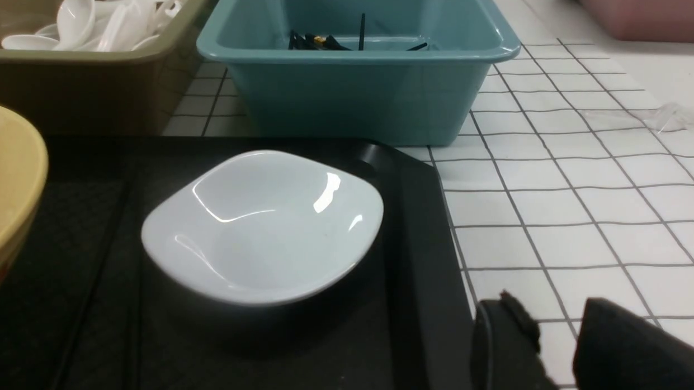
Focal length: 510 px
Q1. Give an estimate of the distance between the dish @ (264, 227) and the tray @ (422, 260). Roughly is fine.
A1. About 111 millimetres, straight-line.

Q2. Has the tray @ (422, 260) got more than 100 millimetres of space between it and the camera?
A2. yes

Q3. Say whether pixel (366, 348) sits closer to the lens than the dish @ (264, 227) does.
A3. yes

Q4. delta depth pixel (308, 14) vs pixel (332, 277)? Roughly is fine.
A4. My estimate is 338 millimetres.

